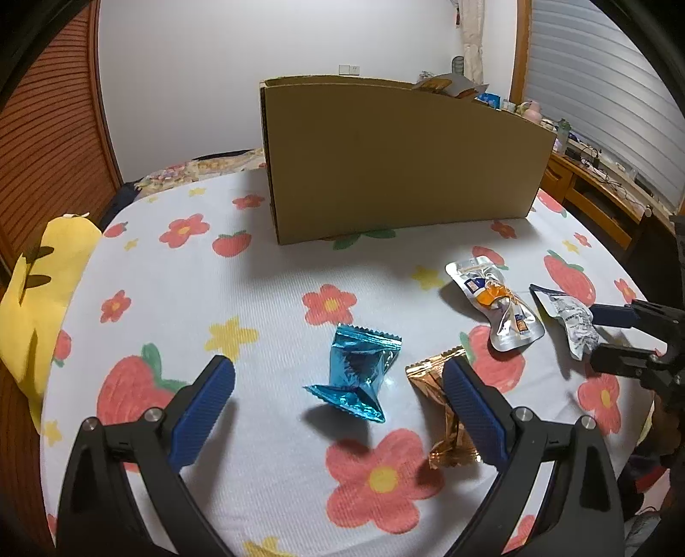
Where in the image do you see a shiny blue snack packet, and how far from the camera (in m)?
(358, 375), 0.112 m

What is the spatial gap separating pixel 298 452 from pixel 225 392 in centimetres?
4.3

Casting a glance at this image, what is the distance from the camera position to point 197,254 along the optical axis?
0.20m

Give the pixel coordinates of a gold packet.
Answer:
[445,407]

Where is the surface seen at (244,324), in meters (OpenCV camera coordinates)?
(-0.058, 0.024, 0.151)

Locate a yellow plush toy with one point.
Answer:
(43,283)

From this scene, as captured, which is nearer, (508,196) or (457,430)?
(457,430)

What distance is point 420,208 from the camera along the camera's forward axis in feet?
0.70

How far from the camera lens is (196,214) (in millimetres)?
239

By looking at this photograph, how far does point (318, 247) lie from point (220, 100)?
1.93m

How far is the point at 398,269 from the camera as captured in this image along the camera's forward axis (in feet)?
0.62

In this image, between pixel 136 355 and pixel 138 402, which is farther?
pixel 136 355

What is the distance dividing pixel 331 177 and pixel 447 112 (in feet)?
0.33

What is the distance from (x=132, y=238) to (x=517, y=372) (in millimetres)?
356

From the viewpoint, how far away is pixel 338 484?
3.61 inches

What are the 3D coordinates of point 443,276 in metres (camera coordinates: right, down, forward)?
(0.077, -0.006, 0.187)

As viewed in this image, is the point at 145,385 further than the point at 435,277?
No

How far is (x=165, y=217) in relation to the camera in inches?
9.34

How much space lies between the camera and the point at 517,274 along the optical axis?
0.638 ft

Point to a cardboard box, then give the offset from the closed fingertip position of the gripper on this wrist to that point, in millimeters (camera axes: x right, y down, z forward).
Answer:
[398,159], offset (42, -125, 42)

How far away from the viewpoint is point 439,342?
14.7 cm
